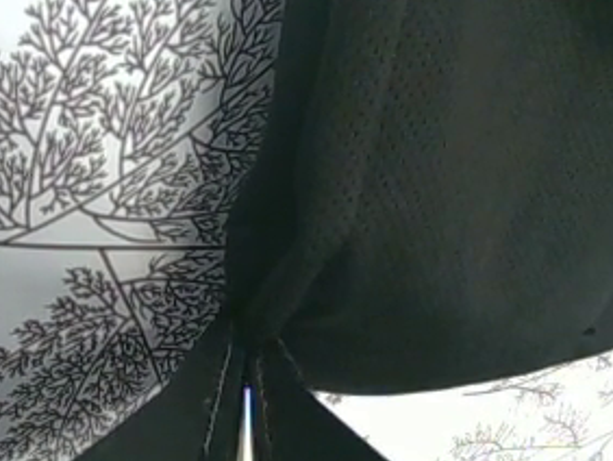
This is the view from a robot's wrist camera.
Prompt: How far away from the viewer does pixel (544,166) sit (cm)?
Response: Depth: 17.6cm.

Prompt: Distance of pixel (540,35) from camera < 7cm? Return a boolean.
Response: False

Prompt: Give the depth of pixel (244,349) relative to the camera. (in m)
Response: It's about 0.129m away.

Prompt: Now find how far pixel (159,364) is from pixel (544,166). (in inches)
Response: ~3.4in

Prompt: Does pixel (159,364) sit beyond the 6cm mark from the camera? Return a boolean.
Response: True

